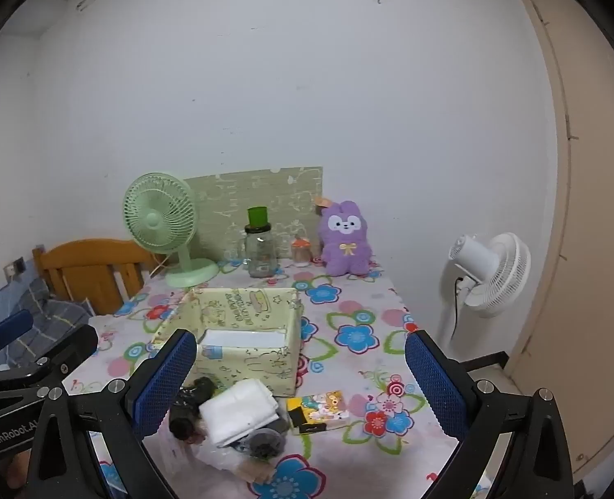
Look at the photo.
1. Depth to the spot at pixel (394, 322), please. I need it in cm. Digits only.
46.2
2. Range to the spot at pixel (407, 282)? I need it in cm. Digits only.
84.7
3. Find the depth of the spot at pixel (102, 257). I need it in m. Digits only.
0.766
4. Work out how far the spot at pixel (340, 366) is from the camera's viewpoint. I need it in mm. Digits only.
364
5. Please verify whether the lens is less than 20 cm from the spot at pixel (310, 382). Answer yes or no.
No
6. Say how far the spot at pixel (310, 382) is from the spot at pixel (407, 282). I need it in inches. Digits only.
24.6
